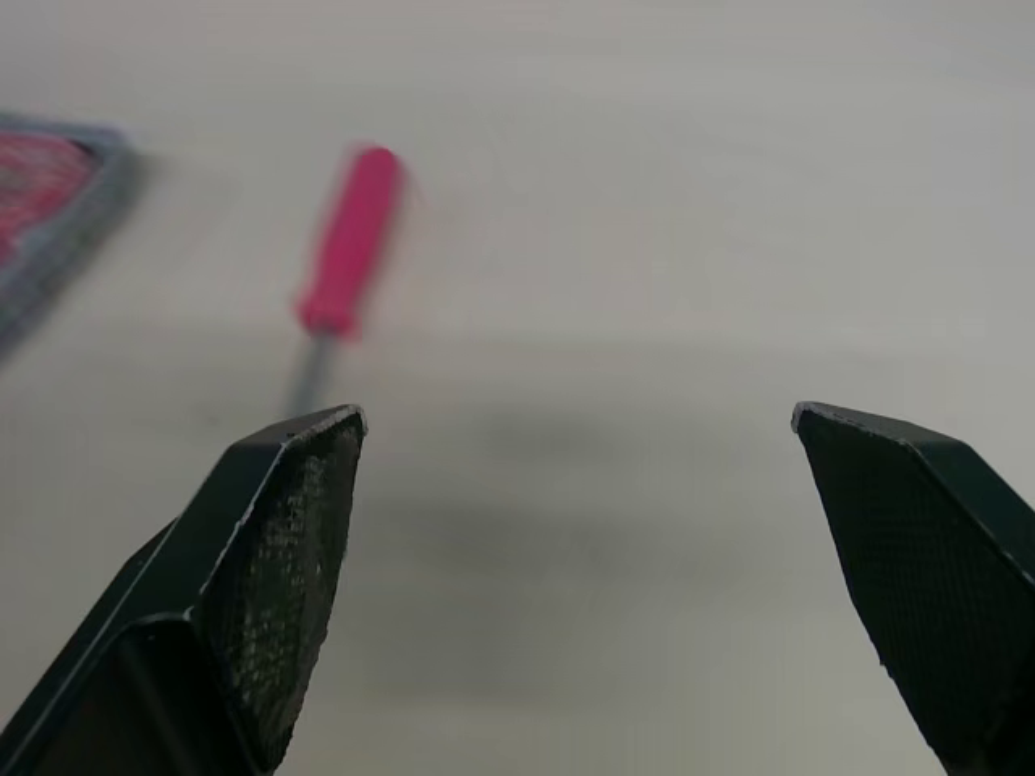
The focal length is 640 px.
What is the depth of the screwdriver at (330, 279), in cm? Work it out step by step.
True span ≈ 1.9 cm
Edge pixels: (310, 273), (367, 292)
Span in pixels = √((367 - 310)² + (292 - 273)²) = 60 px
Depth = focal length × true span / span in pixels = 640 × 1.9 / 60 = 20.3 cm
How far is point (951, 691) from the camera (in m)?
0.066
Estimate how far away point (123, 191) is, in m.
0.241
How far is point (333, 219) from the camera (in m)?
0.221
